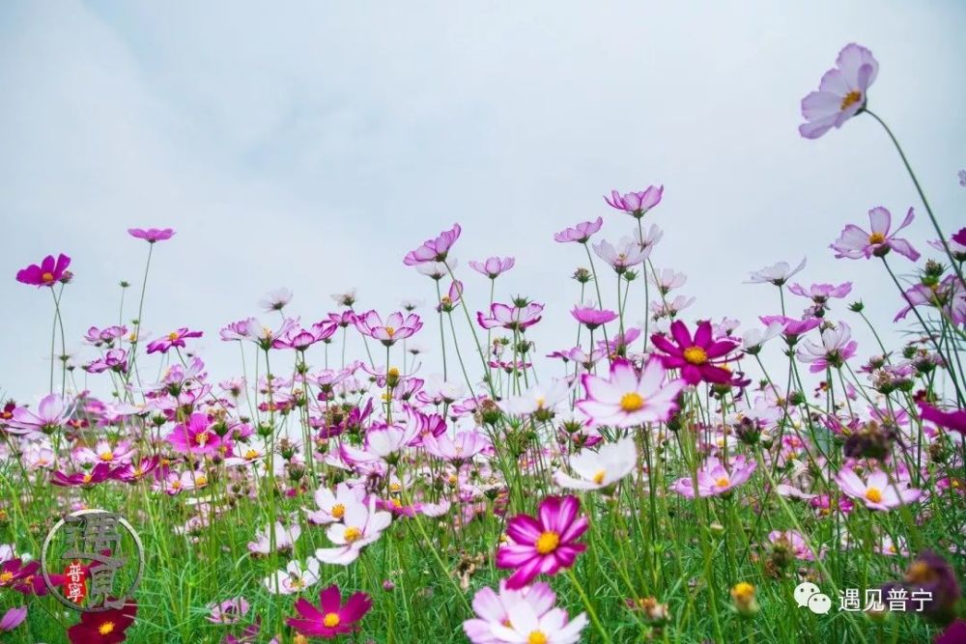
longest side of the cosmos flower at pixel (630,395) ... 73 millimeters
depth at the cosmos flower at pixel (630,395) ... 540 millimeters
